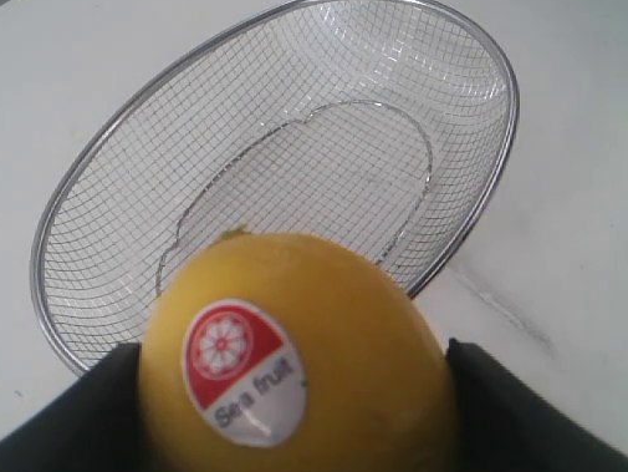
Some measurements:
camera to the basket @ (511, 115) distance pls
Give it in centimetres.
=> Estimated at 33.7 cm.
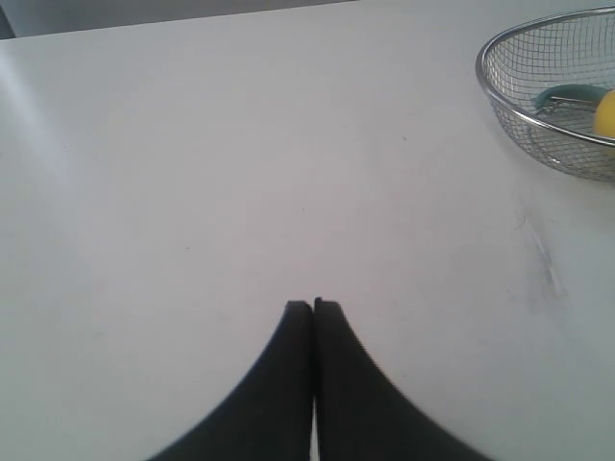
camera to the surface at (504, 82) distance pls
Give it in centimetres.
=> Estimated at 43.7 cm.
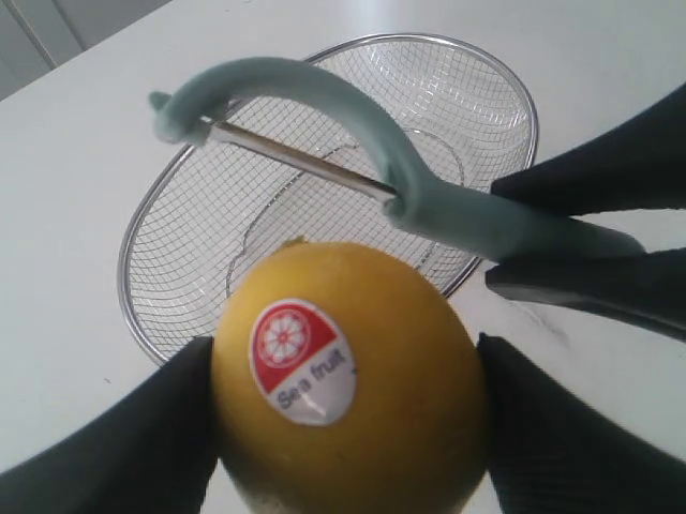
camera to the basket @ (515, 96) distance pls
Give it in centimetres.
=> Estimated at 37.8 cm.
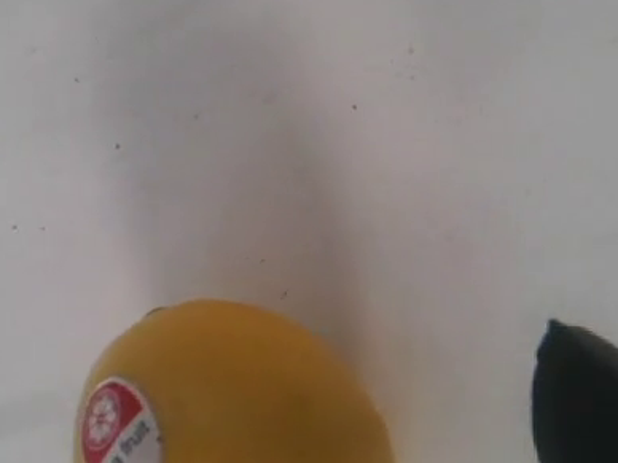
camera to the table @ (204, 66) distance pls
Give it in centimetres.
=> Estimated at 19.1 cm.
